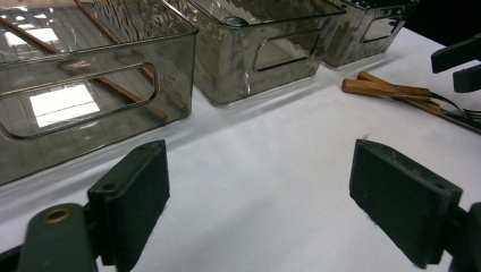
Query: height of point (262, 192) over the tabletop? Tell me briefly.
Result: Its height is 0 mm.
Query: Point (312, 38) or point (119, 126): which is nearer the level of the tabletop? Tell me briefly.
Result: Point (119, 126) is lower.
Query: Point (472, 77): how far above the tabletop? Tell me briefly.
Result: It's 61 mm up.
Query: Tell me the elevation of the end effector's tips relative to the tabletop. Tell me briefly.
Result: I'd estimate 65 mm.
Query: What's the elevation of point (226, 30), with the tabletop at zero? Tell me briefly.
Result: It's 73 mm up.
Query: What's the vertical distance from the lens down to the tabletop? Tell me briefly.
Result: It's 149 mm up.
